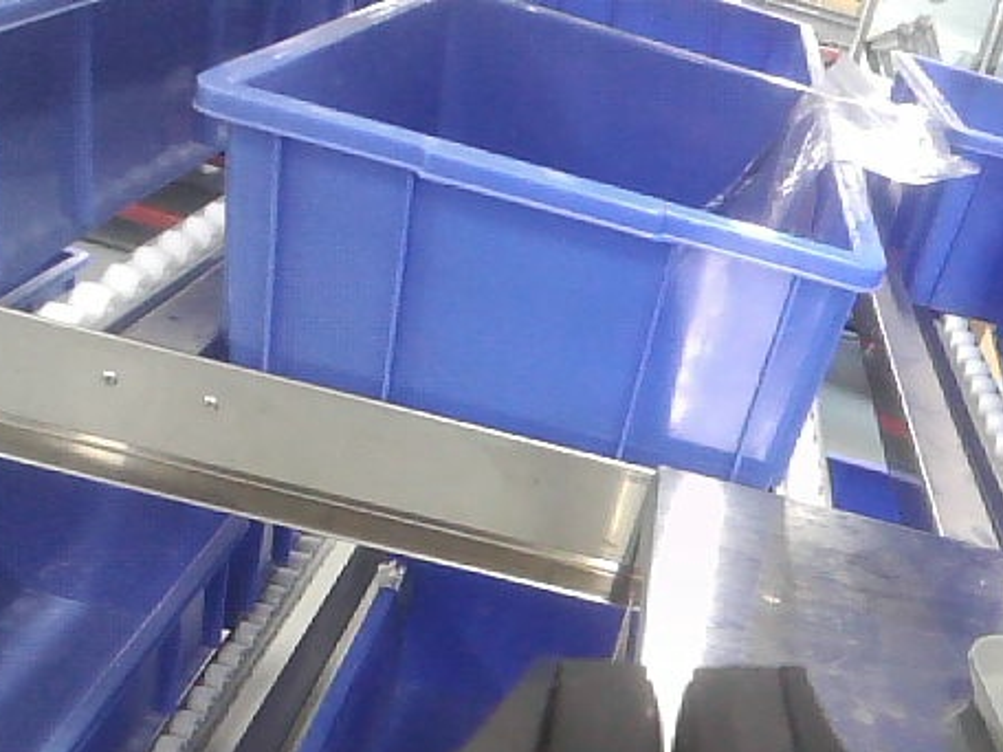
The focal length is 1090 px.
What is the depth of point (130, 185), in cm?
77.0
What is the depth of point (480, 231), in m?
0.536
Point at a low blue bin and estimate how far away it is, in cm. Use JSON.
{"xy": [491, 229], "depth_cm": 53.4}
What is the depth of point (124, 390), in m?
0.569
